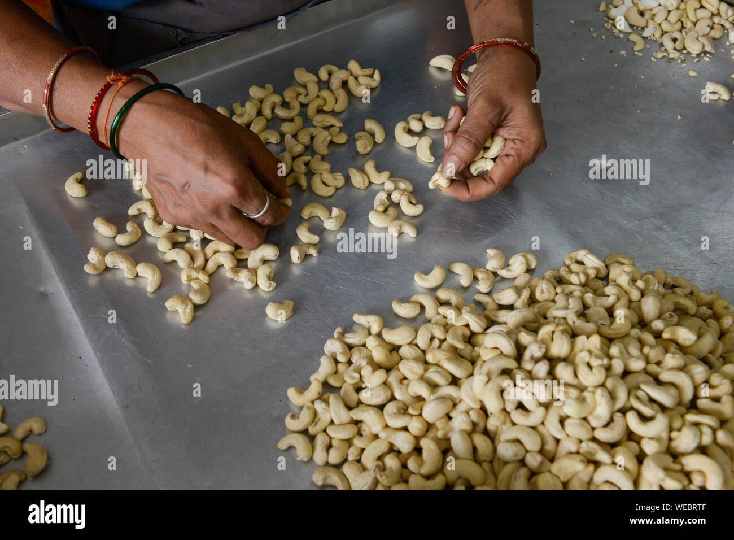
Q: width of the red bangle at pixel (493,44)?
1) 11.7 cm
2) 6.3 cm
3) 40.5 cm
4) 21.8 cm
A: 2
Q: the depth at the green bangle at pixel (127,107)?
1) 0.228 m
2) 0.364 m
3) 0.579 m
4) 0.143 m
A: 3
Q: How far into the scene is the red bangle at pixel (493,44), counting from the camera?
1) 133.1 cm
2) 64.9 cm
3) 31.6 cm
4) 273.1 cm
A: 2
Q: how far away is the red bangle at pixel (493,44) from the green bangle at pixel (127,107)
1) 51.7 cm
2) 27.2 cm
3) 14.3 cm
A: 2
